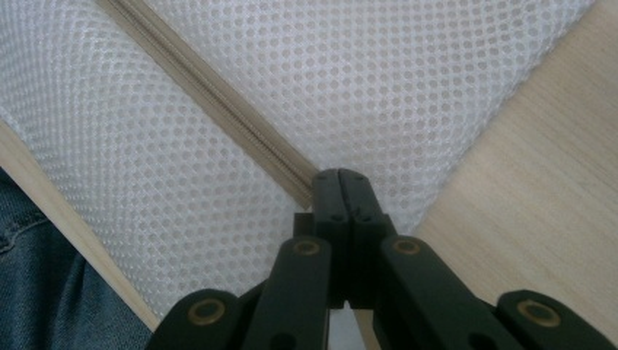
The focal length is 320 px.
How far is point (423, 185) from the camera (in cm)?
11.0
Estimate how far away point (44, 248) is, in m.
0.188
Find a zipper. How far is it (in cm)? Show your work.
Location: (223, 105)
Opposite edges: (200, 106), (224, 82)
Size in pixels = sqrt((224 - 200)^2 + (106 - 82)^2) = 34 px
Actual size: about 1.3 cm
Depth = focal length * actual size / size in pixels = 320 * 1.3 / 34 = 12.2 cm
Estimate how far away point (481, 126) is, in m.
0.109
